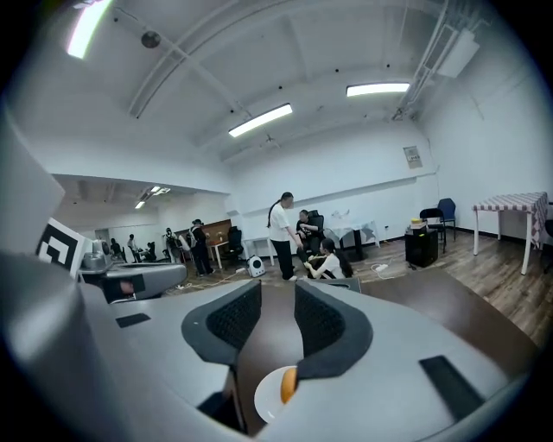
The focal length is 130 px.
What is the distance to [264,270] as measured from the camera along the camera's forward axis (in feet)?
10.27

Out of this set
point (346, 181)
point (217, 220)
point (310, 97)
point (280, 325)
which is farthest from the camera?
point (217, 220)

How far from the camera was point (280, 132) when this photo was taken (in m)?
3.26

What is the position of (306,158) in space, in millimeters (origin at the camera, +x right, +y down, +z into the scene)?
(807, -1669, 3483)

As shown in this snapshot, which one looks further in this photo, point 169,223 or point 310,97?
point 169,223

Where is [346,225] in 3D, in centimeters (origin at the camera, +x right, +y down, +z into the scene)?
(136.2, 16.4, 241.1)

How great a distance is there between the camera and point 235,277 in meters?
2.92

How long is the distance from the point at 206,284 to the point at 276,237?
214.3cm

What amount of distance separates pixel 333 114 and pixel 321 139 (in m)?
0.75

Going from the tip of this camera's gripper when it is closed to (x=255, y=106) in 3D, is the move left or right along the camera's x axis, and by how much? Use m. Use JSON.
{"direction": "left", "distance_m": 0.489}

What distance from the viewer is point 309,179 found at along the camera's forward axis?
3517 mm

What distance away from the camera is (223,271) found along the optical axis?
341.5 centimetres

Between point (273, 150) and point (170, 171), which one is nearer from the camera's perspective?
point (170, 171)

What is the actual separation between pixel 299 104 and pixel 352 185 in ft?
7.80

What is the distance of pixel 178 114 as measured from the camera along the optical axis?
2.01 meters

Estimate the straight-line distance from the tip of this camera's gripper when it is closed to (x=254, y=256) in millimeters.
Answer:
2978

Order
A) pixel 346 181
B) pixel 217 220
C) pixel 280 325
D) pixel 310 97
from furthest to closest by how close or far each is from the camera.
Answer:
pixel 217 220
pixel 346 181
pixel 310 97
pixel 280 325

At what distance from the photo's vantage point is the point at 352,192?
319.7cm

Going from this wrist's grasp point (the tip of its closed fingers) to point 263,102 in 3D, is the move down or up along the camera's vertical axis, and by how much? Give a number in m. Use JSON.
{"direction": "up", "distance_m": 2.550}

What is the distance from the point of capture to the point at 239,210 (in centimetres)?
431.1

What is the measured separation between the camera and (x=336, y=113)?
2.70 m

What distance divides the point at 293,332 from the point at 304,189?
3509mm

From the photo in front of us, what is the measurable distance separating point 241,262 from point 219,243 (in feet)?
3.19

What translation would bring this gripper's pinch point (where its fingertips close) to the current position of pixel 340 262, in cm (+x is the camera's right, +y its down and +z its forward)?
(87.2, 56.7, 156.9)

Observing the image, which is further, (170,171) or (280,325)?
(170,171)

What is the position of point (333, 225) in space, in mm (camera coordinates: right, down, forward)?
(1137, 171, 2576)

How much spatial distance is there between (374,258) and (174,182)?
4.59 m
